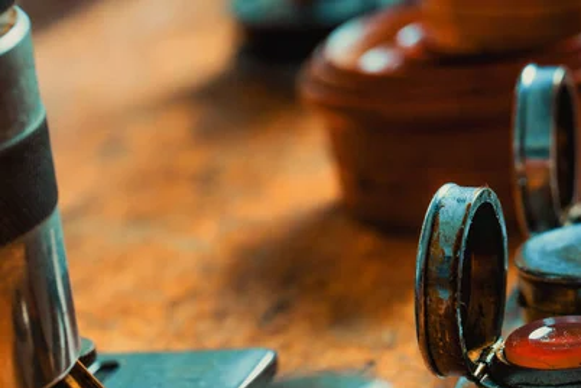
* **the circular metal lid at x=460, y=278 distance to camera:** 39.0 cm
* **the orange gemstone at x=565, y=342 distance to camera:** 40.5 cm
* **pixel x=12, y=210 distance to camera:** 37.9 cm
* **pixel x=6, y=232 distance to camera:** 37.7 cm
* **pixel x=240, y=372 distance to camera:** 47.7 cm
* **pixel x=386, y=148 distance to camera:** 60.6 cm
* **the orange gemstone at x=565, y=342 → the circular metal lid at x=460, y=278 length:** 3.1 cm
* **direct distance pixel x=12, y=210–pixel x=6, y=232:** 0.5 cm
